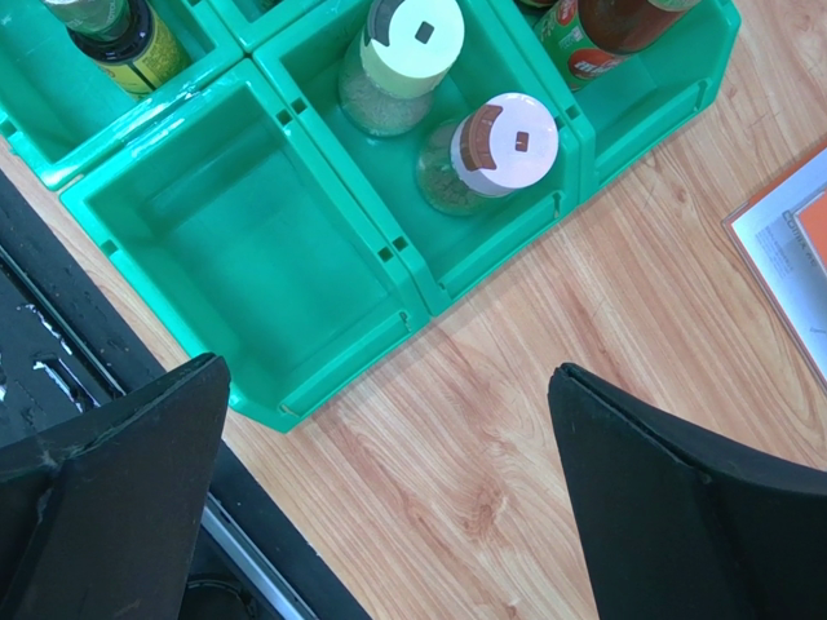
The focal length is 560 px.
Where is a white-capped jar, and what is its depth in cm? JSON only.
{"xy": [399, 58], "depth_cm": 26.3}
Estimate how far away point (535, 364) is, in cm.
40.5
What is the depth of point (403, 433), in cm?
39.6
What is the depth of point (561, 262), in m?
0.400
